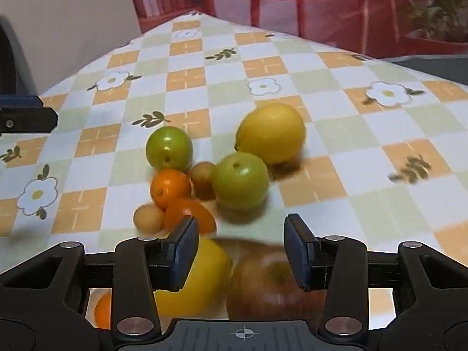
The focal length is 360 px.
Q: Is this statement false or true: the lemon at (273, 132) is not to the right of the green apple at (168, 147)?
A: false
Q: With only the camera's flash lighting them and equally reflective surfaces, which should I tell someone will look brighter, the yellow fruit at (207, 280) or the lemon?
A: the yellow fruit
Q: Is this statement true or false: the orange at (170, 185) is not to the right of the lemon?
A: true
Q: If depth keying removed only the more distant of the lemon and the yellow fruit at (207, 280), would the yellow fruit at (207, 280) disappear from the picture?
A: no
